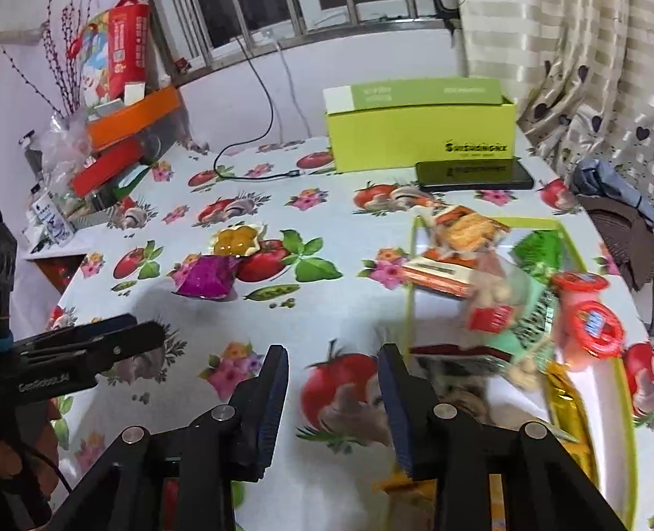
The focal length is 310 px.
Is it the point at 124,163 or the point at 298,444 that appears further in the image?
the point at 124,163

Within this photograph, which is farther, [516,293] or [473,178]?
[473,178]

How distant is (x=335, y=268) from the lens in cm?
30.1

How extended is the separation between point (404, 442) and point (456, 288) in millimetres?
157

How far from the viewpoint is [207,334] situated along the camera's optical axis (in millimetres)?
273

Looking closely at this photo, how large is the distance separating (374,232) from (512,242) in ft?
0.480

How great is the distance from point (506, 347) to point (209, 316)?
262 millimetres

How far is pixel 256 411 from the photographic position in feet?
0.260

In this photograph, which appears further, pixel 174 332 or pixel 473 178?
pixel 473 178

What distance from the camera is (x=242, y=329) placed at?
0.884 ft

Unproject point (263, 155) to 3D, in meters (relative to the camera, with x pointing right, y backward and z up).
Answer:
(-0.128, -0.587, 0.224)

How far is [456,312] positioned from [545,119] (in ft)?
1.897

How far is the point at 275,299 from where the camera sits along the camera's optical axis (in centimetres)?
28.8

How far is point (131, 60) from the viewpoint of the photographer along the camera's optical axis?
566 mm

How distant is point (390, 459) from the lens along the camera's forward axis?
16.3cm

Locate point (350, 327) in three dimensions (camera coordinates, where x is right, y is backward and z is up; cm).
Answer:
(1.9, -24.6, -5.0)

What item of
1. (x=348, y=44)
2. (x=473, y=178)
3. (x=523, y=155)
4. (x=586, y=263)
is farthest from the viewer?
(x=348, y=44)

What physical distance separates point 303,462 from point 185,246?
0.328 metres

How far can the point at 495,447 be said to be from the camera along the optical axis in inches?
2.40

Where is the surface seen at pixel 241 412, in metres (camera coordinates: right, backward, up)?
(-0.025, -0.078, -0.042)

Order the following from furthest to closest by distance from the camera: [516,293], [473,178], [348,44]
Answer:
[348,44] → [473,178] → [516,293]

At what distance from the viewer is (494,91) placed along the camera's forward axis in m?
0.316

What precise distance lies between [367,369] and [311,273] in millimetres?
119
